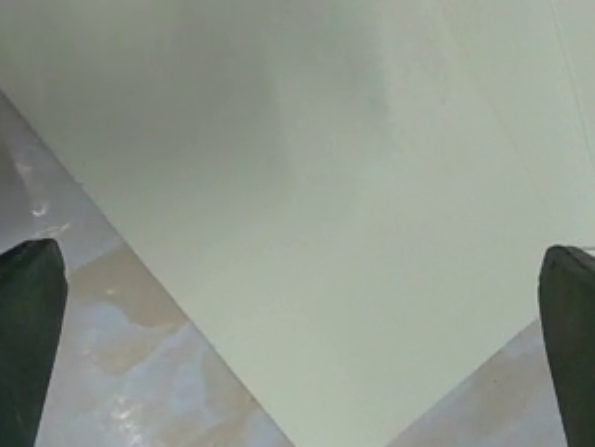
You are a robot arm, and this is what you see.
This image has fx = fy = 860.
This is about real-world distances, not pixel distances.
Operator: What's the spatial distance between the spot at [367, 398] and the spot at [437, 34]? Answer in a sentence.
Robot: Going straight from the spot at [367, 398] to the spot at [437, 34] covers 10.2cm.
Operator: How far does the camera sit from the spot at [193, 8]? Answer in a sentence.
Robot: The spot at [193, 8] has a depth from the camera of 15.5cm.
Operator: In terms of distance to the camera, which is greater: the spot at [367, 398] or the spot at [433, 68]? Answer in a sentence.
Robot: Given the spot at [367, 398] and the spot at [433, 68], the farther one from the lens is the spot at [367, 398].
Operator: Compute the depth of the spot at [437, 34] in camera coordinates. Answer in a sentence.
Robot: Seen from the camera, the spot at [437, 34] lies at a depth of 18.6cm.
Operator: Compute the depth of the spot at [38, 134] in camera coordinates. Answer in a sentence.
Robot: Relative to the camera, the spot at [38, 134] sits at a depth of 15.3cm.
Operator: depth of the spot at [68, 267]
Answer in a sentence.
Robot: The spot at [68, 267] has a depth from the camera of 17.0cm.
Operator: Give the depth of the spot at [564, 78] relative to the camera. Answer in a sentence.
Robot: The spot at [564, 78] sits 21.3cm from the camera.
